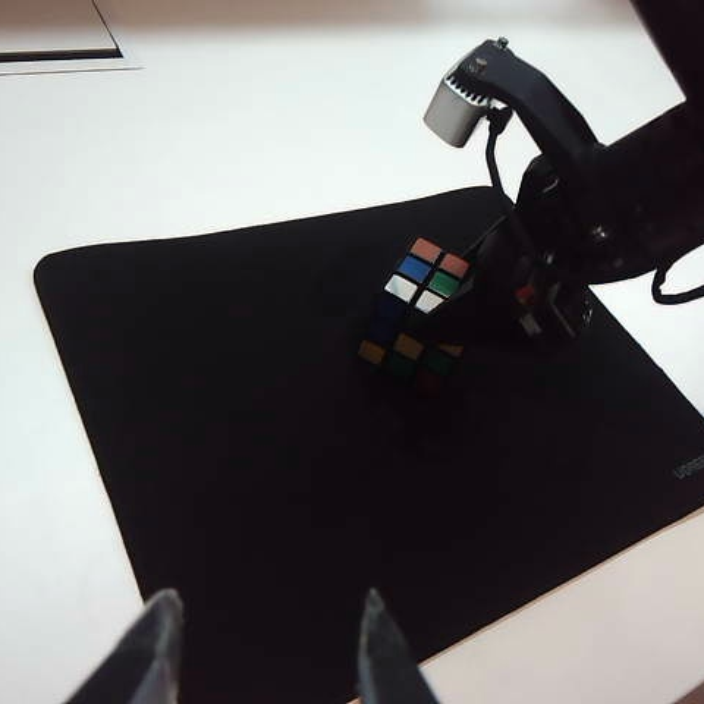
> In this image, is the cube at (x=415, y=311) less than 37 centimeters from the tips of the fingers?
Yes.
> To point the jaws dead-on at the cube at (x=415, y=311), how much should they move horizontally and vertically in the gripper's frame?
Right: 5.1 centimeters / down: 7.7 centimeters.
